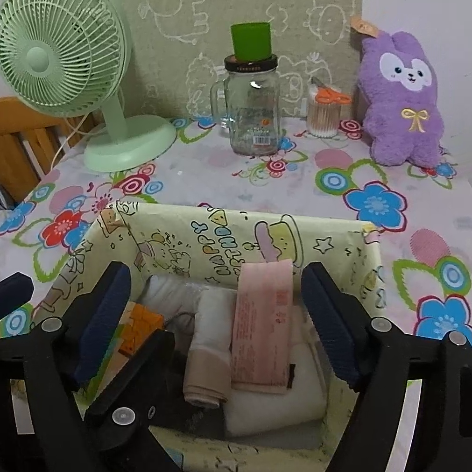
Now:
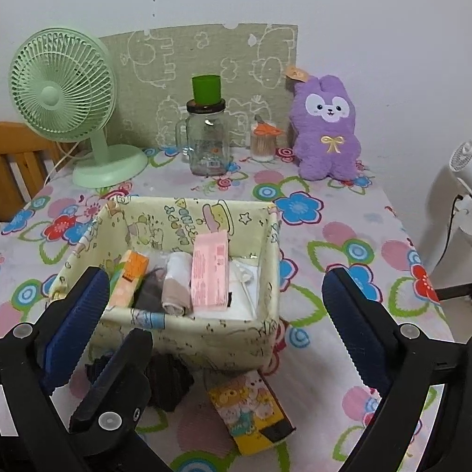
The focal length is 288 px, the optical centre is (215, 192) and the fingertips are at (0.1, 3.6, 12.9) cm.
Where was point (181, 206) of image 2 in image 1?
[219, 222]
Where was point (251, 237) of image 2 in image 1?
[330, 271]
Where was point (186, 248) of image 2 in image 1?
[226, 280]
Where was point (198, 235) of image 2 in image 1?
[246, 264]
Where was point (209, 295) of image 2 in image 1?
[260, 368]
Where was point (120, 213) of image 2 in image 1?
[123, 228]
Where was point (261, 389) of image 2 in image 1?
out of view
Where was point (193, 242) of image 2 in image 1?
[238, 274]
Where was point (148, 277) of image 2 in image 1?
[167, 327]
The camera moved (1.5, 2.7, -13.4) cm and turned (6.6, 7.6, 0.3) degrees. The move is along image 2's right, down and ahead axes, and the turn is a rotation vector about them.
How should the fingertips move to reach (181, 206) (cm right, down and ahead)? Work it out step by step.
Same point in image 1: (219, 222)
Lens distortion: small
Corrected for the turn = (219, 222) rotated by (-6.6, -7.6, -0.3) degrees = (181, 257)
Parallax in y = 257 − 206 = 51 px
Pixels from centre = 257 − 192 = 65 px
Depth = (focal length × move down − pixels from centre × move ahead) / parallax = (288 × 2.7 − 65 × (-13.4)) / 51 = (777.6 − (-871)) / 51 = 1648.6 / 51 = 32.3 cm
Right of the camera = (x − centre x) × depth / focal length = (181 − 215) × 32.3 / 288 = -3.8 cm
Down from the camera = (y − centre y) × depth / focal length = (206 − 192) × 32.3 / 288 = 1.6 cm
Offset = (right, down, depth) − fingertips = (-3.8, 1.6, 32.3) − (0.1, 3.6, 12.9) = (-3.9, -2.0, 19.4) cm
Between the fingers? no
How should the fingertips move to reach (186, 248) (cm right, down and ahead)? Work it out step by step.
Same point in image 1: (226, 280)
Lens distortion: small
Corrected for the turn = (226, 280) rotated by (-6.6, -7.6, -0.3) degrees = (188, 318)
Parallax in y = 318 − 248 = 70 px
Pixels from centre = 318 − 192 = 126 px
Depth = (focal length × move down − pixels from centre × move ahead) / parallax = (288 × 2.7 − 126 × (-13.4)) / 70 = (777.6 − (-1688.4)) / 70 = 2466 / 70 = 35.2 cm
Right of the camera = (x − centre x) × depth / focal length = (186 − 215) × 35.2 / 288 = -3.5 cm
Down from the camera = (y − centre y) × depth / focal length = (248 − 192) × 35.2 / 288 = 6.8 cm
Offset = (right, down, depth) − fingertips = (-3.5, 6.8, 35.2) − (0.1, 3.6, 12.9) = (-3.6, 3.2, 22.3) cm
Between the fingers? no
